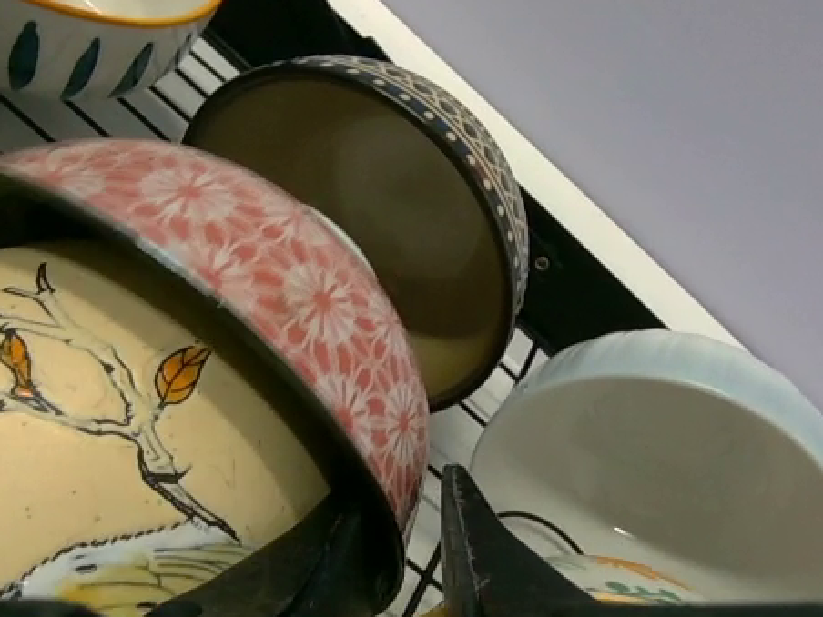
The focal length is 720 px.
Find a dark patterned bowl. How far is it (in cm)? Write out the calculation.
Location: (385, 199)
Endpoints: (270, 64), (515, 329)
Span in the image = √((515 - 270)² + (329 - 64)²) = 361 px
Physical span ≈ 9.3 cm
Distance from the camera = focal length × physical span / span in the image = 720 × 9.3 / 361 = 18.5 cm
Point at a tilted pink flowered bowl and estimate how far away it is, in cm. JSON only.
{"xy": [294, 270], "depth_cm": 10.7}
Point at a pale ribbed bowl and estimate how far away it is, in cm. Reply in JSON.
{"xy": [656, 488], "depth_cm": 21.3}
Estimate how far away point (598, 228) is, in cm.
46.0
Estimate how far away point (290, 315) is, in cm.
10.3
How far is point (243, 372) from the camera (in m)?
0.108
